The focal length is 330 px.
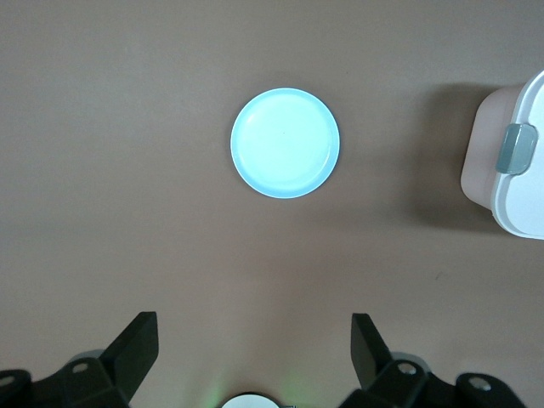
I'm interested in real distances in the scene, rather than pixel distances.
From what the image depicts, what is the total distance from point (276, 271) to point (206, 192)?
7.87 inches

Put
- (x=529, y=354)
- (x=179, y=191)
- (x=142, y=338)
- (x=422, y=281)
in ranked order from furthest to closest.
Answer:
(x=529, y=354)
(x=422, y=281)
(x=179, y=191)
(x=142, y=338)

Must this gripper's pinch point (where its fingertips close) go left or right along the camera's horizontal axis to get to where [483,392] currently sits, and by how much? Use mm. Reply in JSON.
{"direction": "right", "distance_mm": 69}

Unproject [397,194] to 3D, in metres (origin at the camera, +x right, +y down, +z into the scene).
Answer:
(0.223, -0.025, 0.598)

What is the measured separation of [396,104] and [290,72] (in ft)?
0.618

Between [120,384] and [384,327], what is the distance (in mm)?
642

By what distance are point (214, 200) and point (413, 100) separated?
0.386m

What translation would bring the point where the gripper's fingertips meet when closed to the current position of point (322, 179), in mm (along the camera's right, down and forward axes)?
(94, -111, 413)

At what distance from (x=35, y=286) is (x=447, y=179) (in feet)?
2.658

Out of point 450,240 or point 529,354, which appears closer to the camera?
point 450,240

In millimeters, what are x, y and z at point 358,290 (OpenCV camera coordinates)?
(164, 162, 645)

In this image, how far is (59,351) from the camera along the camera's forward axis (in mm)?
678

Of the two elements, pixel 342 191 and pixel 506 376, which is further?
pixel 506 376

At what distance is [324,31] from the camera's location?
0.530 metres

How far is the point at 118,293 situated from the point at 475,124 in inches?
28.36

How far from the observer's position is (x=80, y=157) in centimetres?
57.9

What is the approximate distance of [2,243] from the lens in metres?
0.619

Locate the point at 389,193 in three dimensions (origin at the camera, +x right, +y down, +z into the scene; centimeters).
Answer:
(20.9, -2.6, 59.8)

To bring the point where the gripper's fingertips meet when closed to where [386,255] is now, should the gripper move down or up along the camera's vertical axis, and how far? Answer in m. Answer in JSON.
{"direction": "down", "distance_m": 0.029}

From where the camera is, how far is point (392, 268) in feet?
2.080

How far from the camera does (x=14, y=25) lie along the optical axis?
526 mm

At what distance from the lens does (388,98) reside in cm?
55.6

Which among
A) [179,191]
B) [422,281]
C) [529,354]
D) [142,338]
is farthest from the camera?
[529,354]

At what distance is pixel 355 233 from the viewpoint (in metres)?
0.616

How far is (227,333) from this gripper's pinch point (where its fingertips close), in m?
0.547

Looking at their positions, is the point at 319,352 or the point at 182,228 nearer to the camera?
the point at 182,228

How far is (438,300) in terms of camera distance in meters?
0.652
